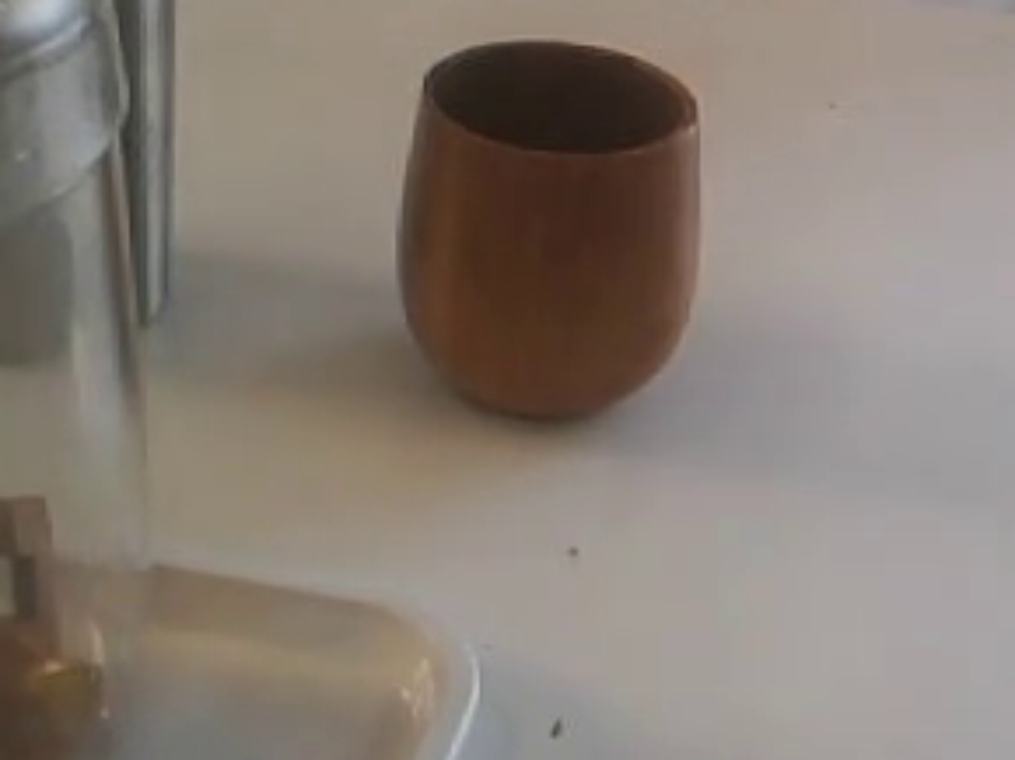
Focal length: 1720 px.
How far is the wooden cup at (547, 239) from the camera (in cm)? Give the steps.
True size ≈ 9.4 cm
Edges: (547, 43), (547, 418)
Size in pixels = 418 - 43 = 375 px
Distance from the camera = focal length * true size / size in pixels = 1720 * 9.4 / 375 = 43.1 cm
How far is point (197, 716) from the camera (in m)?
0.345
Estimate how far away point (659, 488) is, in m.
0.423
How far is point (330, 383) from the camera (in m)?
0.451
